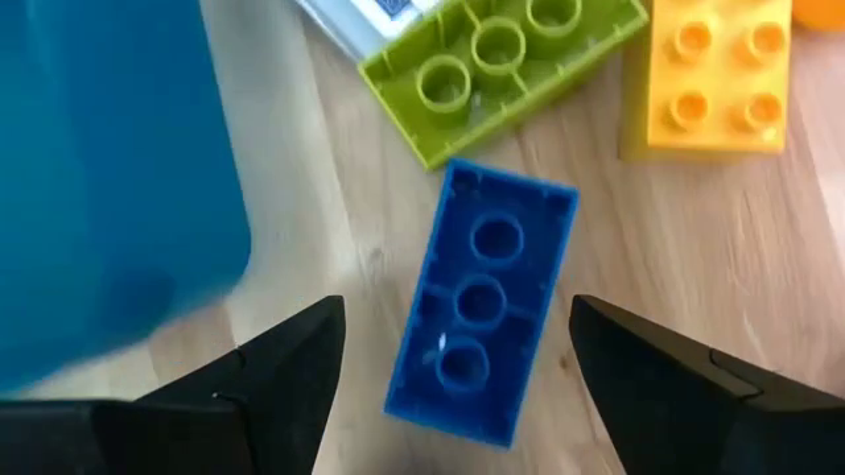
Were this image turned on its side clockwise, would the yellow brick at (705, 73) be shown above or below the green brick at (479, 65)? below
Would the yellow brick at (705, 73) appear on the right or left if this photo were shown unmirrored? right
